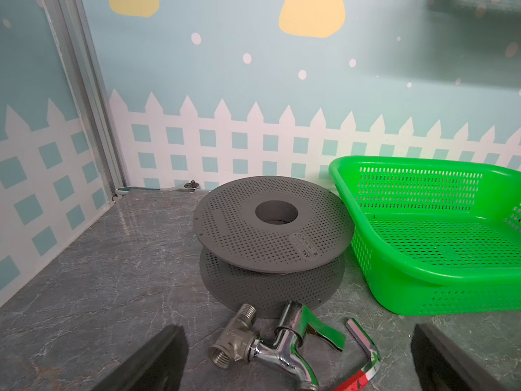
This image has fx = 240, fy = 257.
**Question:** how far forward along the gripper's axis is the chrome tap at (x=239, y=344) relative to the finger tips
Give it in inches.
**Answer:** 2.8 in.

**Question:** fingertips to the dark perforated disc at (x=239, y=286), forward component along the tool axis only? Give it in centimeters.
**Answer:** 14.9 cm.

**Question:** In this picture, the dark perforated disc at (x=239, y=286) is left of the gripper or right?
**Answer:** Left.

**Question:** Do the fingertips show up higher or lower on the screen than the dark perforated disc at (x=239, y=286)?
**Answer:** Lower.

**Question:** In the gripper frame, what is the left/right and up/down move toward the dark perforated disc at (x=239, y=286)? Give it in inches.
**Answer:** Left: 2.6 in, down: 4.7 in.

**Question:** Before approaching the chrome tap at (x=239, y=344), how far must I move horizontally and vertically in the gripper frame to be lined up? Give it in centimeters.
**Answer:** Left: 4.9 cm, down: 10.7 cm.

